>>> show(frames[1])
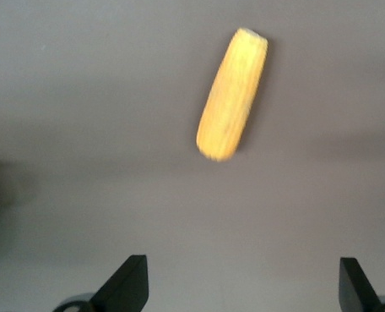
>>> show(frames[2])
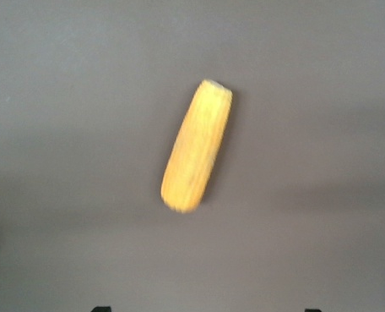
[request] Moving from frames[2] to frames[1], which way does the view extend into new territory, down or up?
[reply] down
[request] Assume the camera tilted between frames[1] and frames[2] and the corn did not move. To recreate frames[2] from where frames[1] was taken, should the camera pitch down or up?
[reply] up
